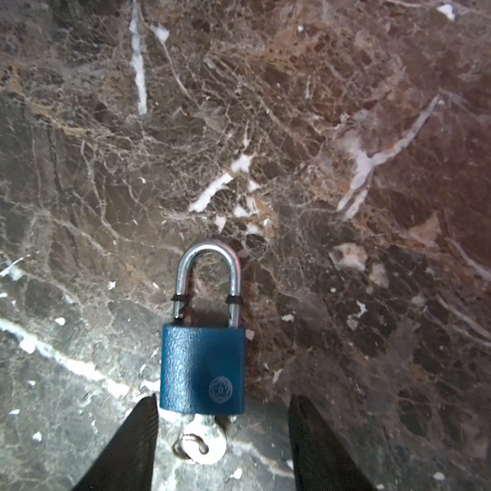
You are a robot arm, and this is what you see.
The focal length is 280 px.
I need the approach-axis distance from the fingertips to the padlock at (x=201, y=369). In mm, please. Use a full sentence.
Looking down the gripper's axis, the fingertips are behind the padlock at (x=201, y=369) by 23 mm.
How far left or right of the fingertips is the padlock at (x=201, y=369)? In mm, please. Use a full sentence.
The lateral move that lines the hand up with the padlock at (x=201, y=369) is 7 mm to the left.
